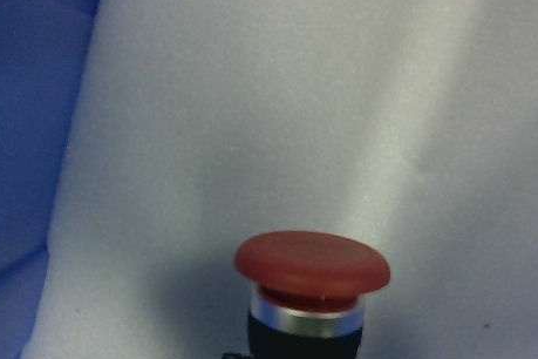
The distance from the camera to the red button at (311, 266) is 14 cm.
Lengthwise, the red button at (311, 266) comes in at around 4 cm.
